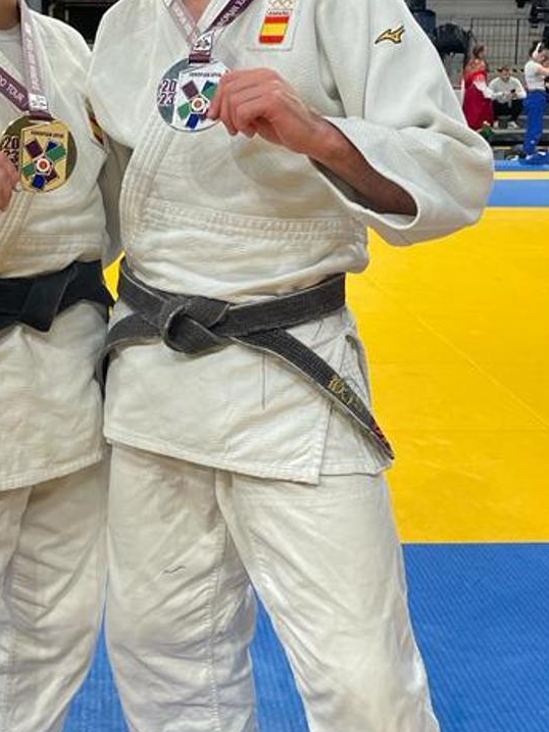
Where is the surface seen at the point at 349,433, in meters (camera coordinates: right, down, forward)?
(0.11, 0.10, 1.67)

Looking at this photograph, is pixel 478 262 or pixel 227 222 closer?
pixel 227 222

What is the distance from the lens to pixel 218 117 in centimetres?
142

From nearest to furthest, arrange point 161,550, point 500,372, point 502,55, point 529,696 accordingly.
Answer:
1. point 161,550
2. point 529,696
3. point 500,372
4. point 502,55

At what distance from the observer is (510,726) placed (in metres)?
2.50

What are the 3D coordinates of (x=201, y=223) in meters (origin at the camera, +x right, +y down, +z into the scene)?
(-0.11, -0.21, 1.65)

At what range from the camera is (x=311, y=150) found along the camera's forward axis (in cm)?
143

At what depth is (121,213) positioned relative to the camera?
1723 mm

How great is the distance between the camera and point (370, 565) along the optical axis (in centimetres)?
164

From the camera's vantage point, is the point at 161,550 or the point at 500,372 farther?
the point at 500,372

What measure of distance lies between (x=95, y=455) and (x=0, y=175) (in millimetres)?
536

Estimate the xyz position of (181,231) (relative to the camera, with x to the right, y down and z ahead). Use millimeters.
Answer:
(-138, -200, 1661)

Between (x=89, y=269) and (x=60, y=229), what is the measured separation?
116 millimetres

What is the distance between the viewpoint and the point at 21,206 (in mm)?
1659

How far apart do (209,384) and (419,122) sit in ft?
1.57

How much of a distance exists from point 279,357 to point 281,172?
27 centimetres

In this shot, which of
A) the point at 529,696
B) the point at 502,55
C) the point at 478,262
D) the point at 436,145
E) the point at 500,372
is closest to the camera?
the point at 436,145

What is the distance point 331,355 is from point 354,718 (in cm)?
50

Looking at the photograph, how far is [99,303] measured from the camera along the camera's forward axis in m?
1.84

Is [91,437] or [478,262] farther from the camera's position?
[478,262]

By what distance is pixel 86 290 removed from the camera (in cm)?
180

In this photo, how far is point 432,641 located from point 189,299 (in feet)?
4.80

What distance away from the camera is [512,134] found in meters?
15.6
